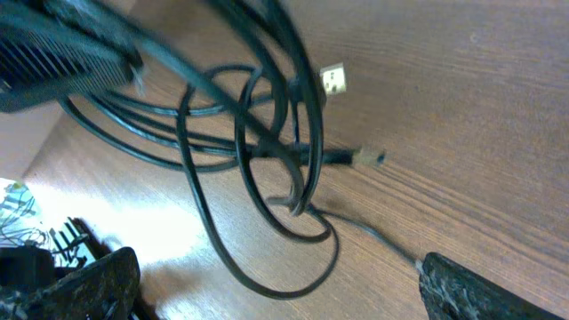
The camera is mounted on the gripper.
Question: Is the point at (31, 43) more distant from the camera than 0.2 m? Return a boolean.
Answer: false

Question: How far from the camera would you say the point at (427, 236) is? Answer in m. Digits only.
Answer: 0.303

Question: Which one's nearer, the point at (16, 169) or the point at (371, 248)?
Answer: point at (371, 248)

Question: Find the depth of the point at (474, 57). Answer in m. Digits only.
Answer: 0.345

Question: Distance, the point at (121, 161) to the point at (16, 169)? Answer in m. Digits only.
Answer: 0.428

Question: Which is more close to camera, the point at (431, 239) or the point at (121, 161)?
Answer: point at (431, 239)

